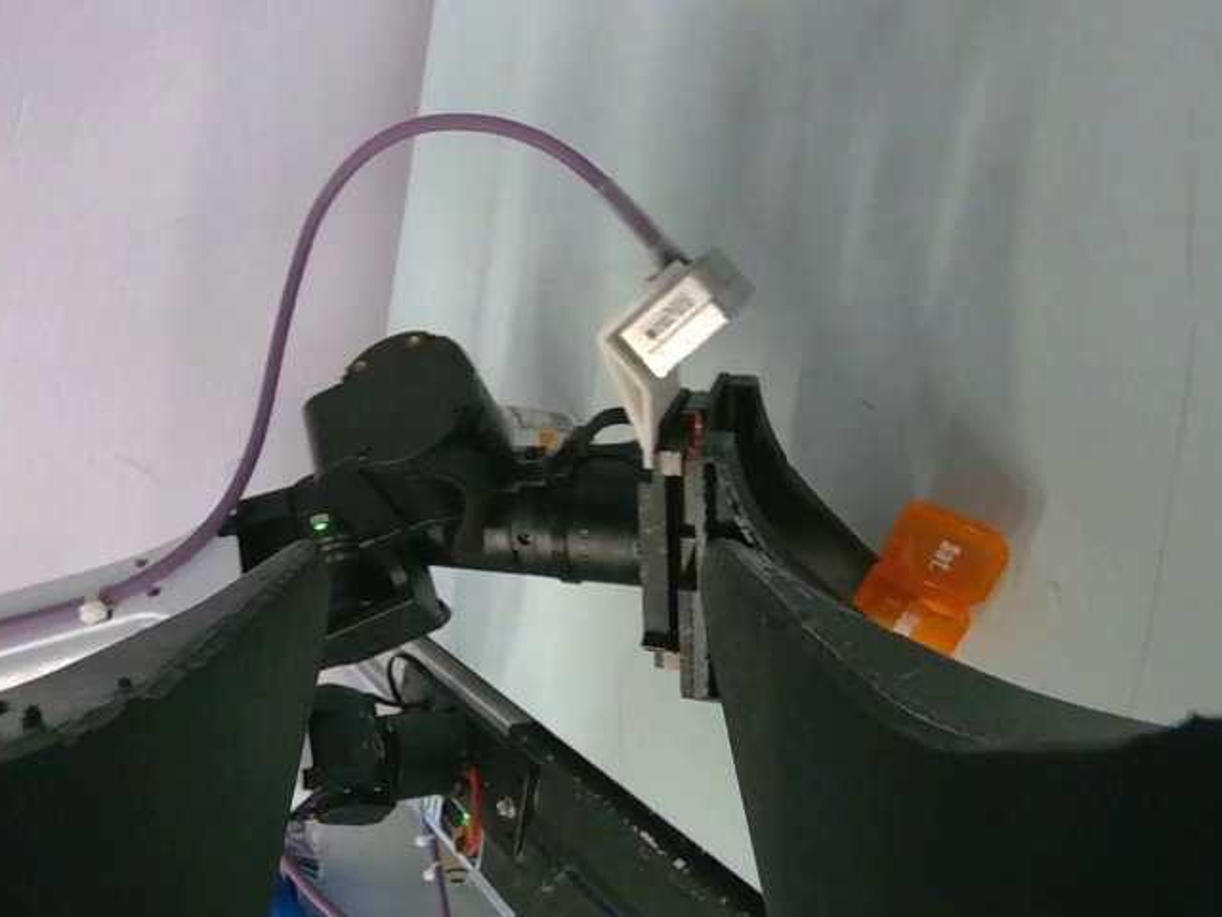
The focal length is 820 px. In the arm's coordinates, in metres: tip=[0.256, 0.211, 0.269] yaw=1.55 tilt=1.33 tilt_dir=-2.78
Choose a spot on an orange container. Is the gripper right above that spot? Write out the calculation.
Orange container: at (942, 564)
Spot straight below the gripper: (1127, 603)
Gap right in the picture ≈ -0.050 m
Gap up in the picture ≈ 0.017 m
Picture right, in the arm's axes = (cos(yaw), sin(yaw)) = (cos(1.55), sin(1.55)) = (0.021, 1.000)
Picture up, in the arm's axes = (-sin(yaw), cos(yaw)) = (-1.000, 0.021)
Move = gap right × picture right + gap up × picture up = -0.050 × (0.021, 1.000) + 0.017 × (-1.000, 0.021) = (-0.018, -0.050) m
Goal = tip + move = (0.256, 0.211) + (-0.018, -0.050) = (0.238, 0.161) m
Length of the move = √((-0.018)² + (-0.050)²) = 0.053 m
Lined up (within 0.02 m)? 0.053 ≥ 0.02, so no
